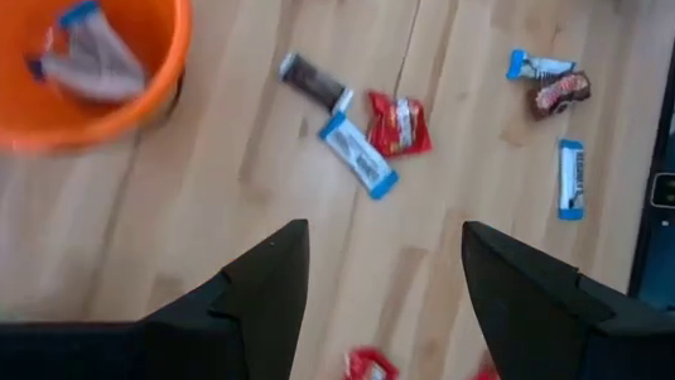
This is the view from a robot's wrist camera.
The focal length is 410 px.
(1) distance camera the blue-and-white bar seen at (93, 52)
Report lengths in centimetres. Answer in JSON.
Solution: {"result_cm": 32.3}
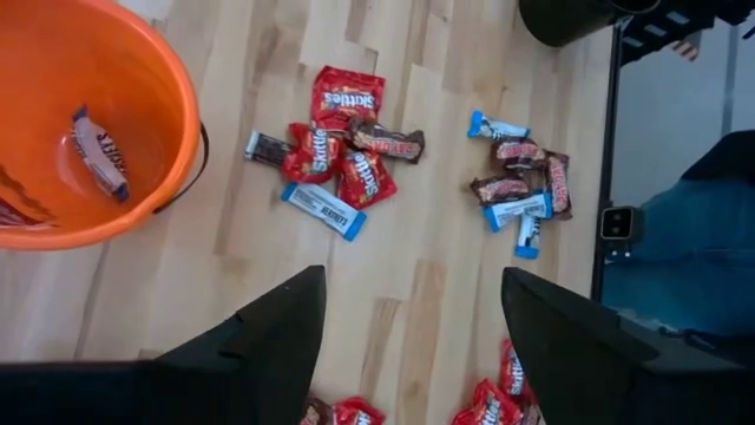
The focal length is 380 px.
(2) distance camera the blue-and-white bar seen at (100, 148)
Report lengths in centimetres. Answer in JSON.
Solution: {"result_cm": 33.5}
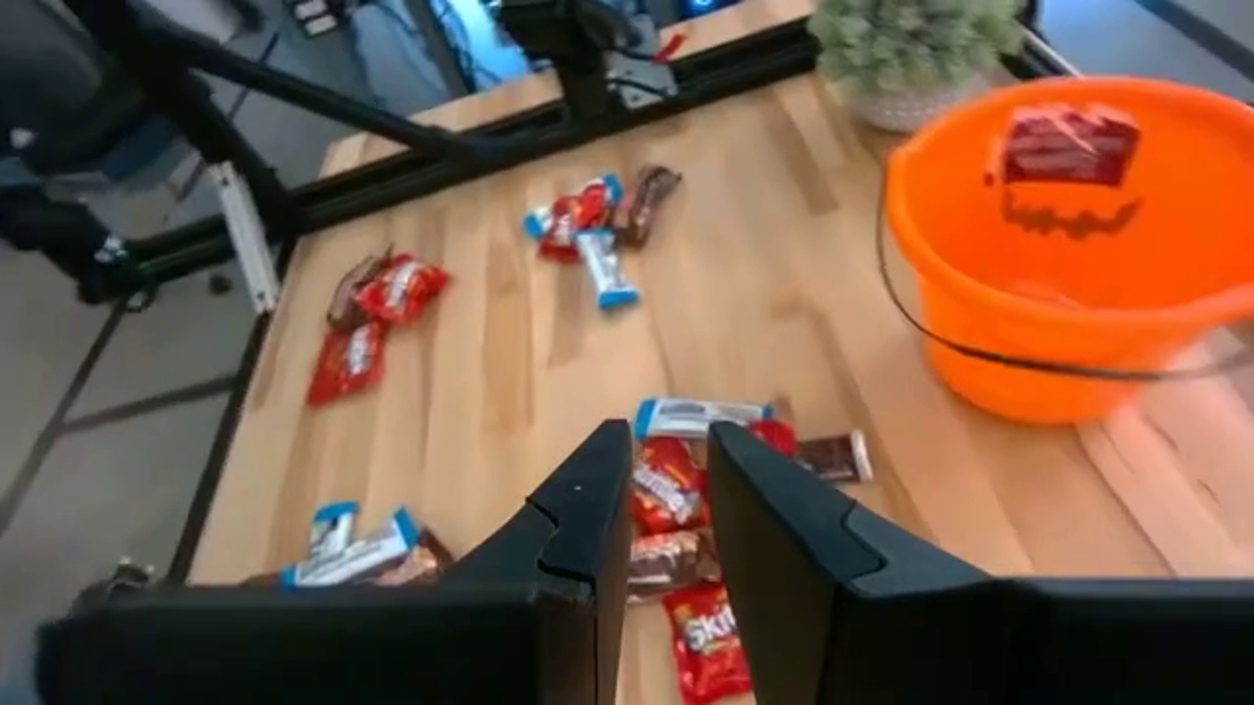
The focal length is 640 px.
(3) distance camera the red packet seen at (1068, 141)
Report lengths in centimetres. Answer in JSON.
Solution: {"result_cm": 34.8}
